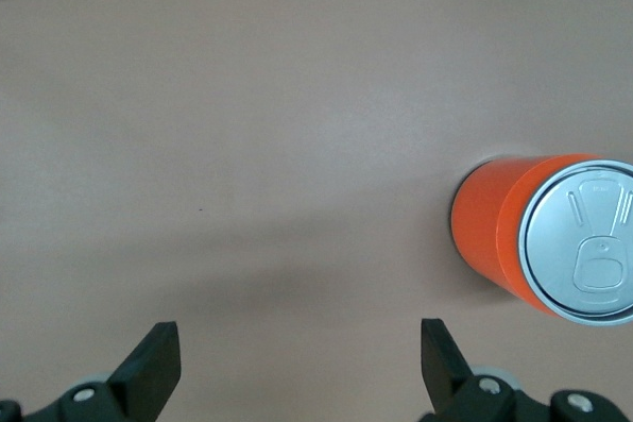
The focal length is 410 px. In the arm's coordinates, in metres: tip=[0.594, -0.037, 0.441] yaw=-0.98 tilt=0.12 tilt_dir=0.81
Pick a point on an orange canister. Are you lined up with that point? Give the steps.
Orange canister: at (564, 236)
Where the gripper would land: (325, 219)
Error right in the picture ≈ 0.241 m
Error up in the picture ≈ 0.001 m
Picture right, in the arm's axes = (cos(yaw), sin(yaw)) = (cos(-0.98), sin(-0.98)) = (0.557, -0.830)
Picture up, in the arm's axes = (-sin(yaw), cos(yaw)) = (0.830, 0.557)
Move = error right · picture right + error up · picture up = 0.241 · (0.557, -0.830) + 0.001 · (0.830, 0.557) = (0.135, -0.199) m
Target = tip + move = (0.594, -0.037) + (0.135, -0.199) = (0.729, -0.236) m
Distance to move = √(0.135² + (-0.199)²) = 0.240 m
Lined up (within 0.02 m)? 0.240 ≥ 0.02, so no
